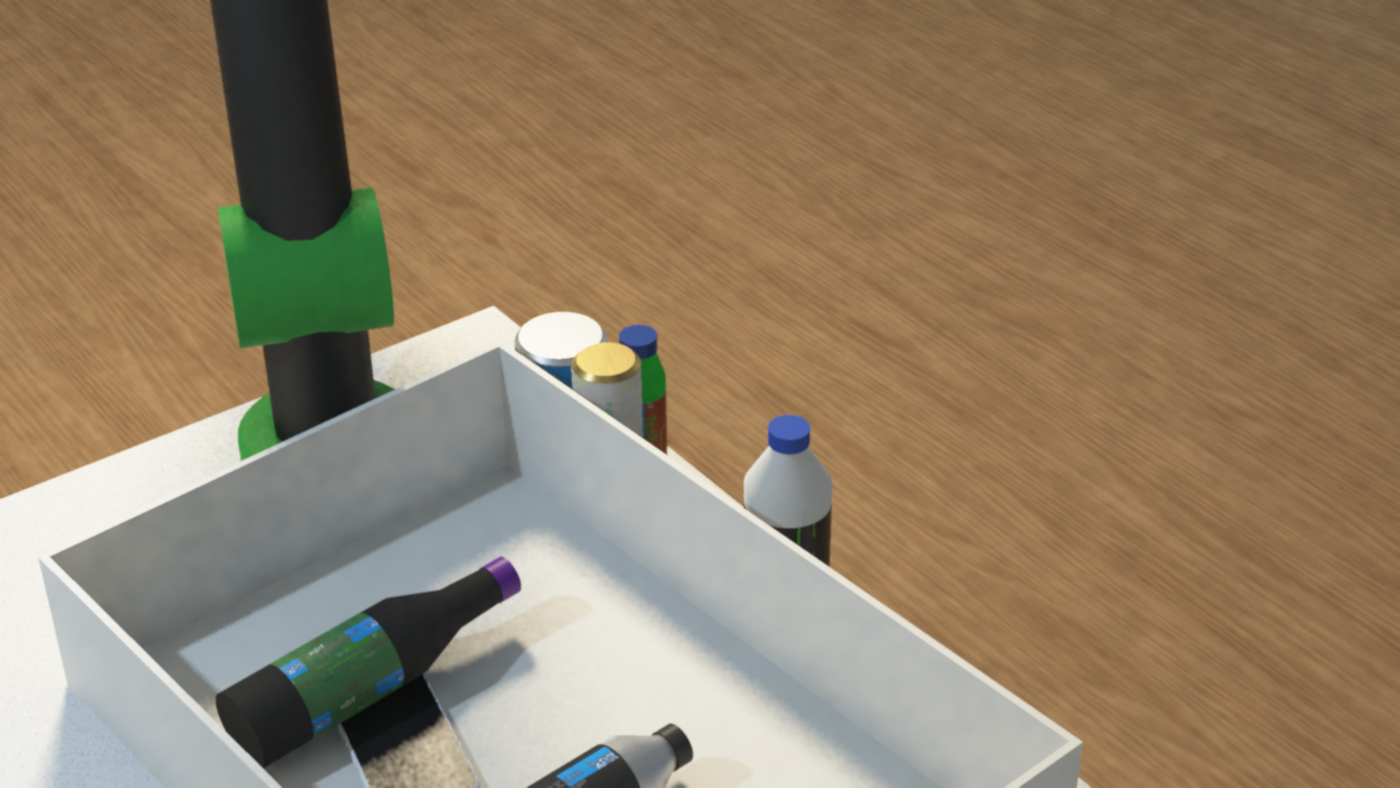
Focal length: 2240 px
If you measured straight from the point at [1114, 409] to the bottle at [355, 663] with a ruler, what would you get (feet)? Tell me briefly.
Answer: I'd say 7 ft.
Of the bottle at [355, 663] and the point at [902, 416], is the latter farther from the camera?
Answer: yes
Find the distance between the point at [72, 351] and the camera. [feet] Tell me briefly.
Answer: About 12 ft from the camera.
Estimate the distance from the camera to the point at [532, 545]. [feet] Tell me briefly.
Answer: Approximately 6 ft.
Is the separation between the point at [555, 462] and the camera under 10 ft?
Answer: yes
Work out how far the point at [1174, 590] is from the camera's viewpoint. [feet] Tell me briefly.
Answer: 10 ft.
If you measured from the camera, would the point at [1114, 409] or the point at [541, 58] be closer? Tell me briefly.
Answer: The point at [1114, 409] is closer.
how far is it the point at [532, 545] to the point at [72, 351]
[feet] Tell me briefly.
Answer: It's about 7 ft.
